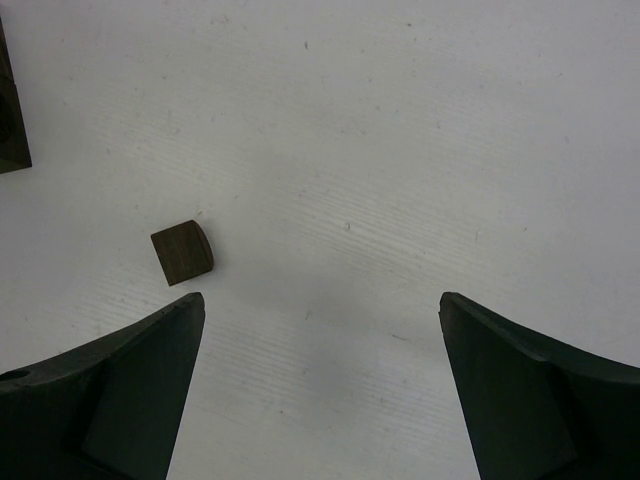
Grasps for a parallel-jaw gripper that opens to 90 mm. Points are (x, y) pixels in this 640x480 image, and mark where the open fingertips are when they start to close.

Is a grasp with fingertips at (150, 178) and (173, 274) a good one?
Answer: No

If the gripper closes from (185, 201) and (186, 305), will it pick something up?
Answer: Yes

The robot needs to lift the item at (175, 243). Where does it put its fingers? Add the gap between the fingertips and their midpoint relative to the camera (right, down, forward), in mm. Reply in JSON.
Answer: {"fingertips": [[150, 266], [224, 237]], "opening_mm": 53, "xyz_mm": [-92, 4, 258]}

